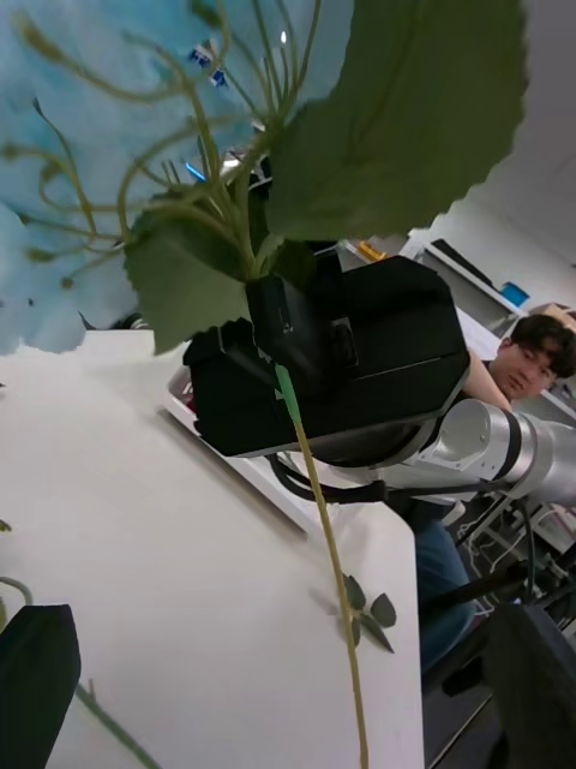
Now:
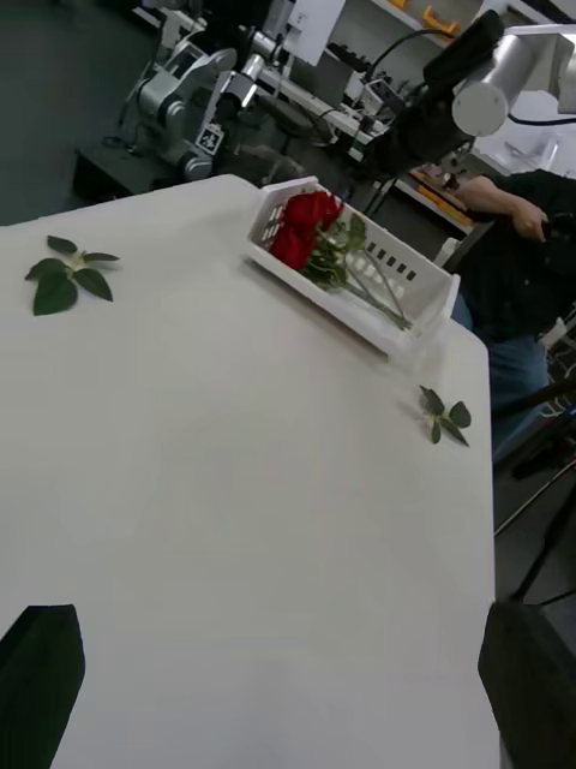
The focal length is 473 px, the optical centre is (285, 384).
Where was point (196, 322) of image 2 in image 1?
[81, 469]
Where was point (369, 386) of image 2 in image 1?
[279, 567]
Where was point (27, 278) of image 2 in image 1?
out of view
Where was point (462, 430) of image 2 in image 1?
[385, 631]
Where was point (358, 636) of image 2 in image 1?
out of view
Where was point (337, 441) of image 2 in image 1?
[230, 638]
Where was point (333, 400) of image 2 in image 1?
[233, 582]
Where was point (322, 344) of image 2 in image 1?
[231, 511]
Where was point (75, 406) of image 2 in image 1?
out of view
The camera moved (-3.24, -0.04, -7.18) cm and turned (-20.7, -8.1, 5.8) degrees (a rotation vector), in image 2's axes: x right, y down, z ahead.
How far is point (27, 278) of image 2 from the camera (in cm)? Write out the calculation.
In image 1: out of view, so can't triangulate
Depth ≈ 53.0 cm
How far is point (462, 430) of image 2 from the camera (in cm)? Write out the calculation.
In image 1: (385, 631)
Lens distortion: small
Without the rotation = (385, 631) rotated by (20.7, 8.1, -5.8) degrees = (458, 433)
Disparity in x = 458 − 462 = -4 px, too small to triangulate
Depth ≈ 74.8 cm
